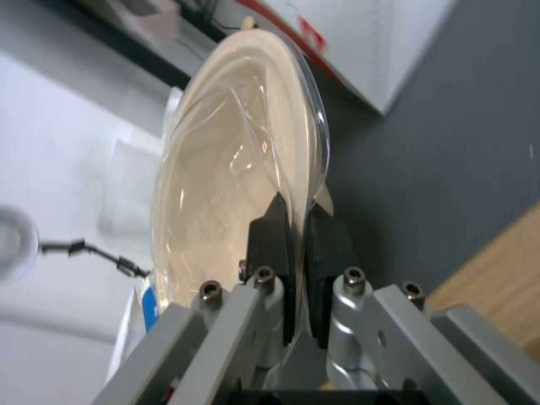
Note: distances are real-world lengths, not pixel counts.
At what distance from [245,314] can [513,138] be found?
0.16 m

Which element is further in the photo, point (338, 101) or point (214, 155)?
point (338, 101)

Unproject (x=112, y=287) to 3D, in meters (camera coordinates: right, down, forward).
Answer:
(-0.668, 0.263, 1.139)

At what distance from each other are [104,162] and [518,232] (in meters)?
0.94

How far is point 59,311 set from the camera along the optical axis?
45.04 inches

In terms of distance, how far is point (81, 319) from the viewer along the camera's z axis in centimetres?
121.2

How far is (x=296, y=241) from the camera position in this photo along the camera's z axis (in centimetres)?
12.7

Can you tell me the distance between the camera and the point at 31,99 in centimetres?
71.0

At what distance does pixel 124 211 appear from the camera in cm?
93.0

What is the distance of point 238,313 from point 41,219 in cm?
112.7

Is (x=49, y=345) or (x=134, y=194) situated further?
(x=49, y=345)

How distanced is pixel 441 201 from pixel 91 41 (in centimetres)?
98.1

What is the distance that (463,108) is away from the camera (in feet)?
0.56

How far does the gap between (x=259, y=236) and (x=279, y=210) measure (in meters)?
0.02

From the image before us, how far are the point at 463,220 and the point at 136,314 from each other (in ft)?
2.06

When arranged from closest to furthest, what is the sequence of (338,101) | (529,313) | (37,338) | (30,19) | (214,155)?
1. (529,313)
2. (214,155)
3. (338,101)
4. (30,19)
5. (37,338)

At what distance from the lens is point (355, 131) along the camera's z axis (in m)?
0.26

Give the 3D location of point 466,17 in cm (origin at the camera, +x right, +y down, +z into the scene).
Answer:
(13.5, -9.7, 18.5)

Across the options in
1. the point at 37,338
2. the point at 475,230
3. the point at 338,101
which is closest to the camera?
the point at 475,230

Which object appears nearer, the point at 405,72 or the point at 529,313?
the point at 529,313

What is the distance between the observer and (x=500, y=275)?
131 mm

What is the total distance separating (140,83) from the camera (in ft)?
2.81

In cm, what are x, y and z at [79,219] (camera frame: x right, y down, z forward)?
(-65.7, 3.9, 92.7)
